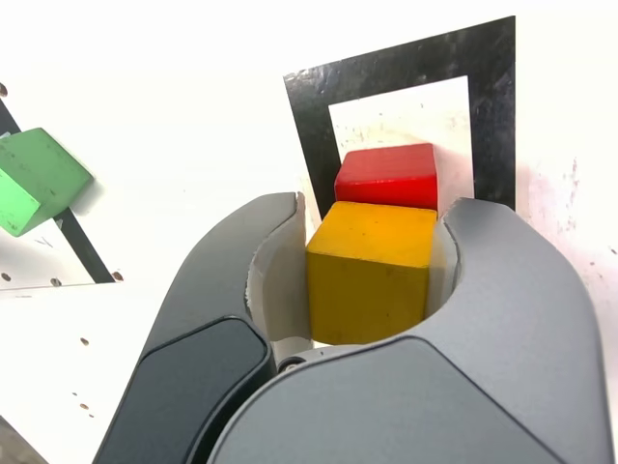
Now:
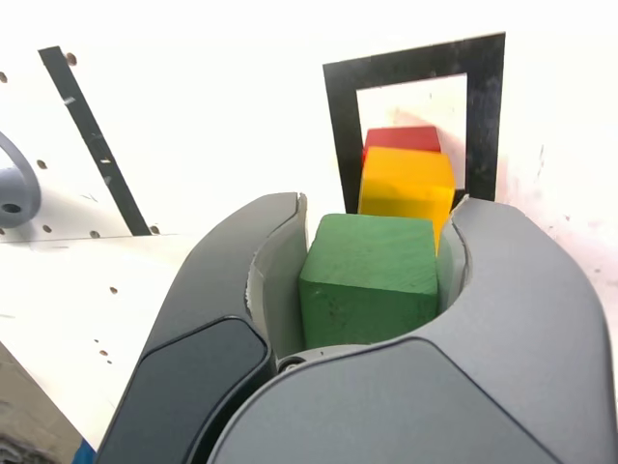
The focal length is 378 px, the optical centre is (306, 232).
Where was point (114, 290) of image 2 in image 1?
[85, 341]
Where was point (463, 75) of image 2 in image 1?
[463, 79]
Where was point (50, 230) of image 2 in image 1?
[9, 278]
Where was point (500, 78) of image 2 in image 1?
[512, 75]
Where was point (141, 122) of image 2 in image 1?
[85, 156]
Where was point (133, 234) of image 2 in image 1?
[95, 281]
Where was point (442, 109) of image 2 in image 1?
[439, 122]
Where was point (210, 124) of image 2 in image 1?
[162, 155]
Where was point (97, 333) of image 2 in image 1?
[73, 385]
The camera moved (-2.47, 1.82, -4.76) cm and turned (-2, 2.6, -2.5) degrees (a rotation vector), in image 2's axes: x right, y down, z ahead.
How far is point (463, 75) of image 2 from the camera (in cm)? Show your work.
Match in image 1: (463, 79)
Lens distortion: small
Without the rotation = (463, 79) rotated by (2, -2.6, 2.5) degrees = (452, 73)
Disparity in x = 452 − 463 = -11 px
Pixels from centre = 452 − 306 = 146 px
Depth = (focal length × move right − pixels from centre × move ahead) / disparity = (378 × (-2.47) − 146 × (-4.76)) / (-11) = (-933.66 − (-694.96)) / (-11) = -238.7 / (-11) = 21.7 cm
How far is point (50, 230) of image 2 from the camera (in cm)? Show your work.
Match in image 1: (9, 278)
Lens distortion: small
Without the rotation = (9, 278) rotated by (2, -2.6, 2.5) degrees = (-20, 252)
Disparity in x = -20 − 50 = -70 px
Pixels from centre = -20 − 306 = -326 px
Depth = (focal length × move right − pixels from centre × move ahead) / disparity = (378 × (-2.47) − (-326) × (-4.76)) / (-70) = (-933.66 − 1551.76) / (-70) = -2485.42 / (-70) = 35.5 cm
